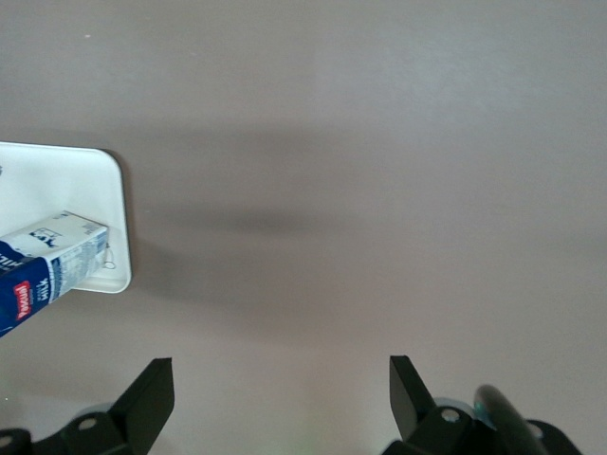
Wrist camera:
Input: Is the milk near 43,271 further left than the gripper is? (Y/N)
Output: Y
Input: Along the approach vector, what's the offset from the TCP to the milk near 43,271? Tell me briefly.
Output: 26.6 centimetres ahead.
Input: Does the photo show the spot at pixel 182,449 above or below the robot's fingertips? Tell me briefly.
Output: The spot at pixel 182,449 appears below the robot's fingertips in the photo.
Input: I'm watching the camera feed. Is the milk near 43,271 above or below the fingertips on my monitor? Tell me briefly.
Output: The milk near 43,271 appears above the fingertips in the photo.
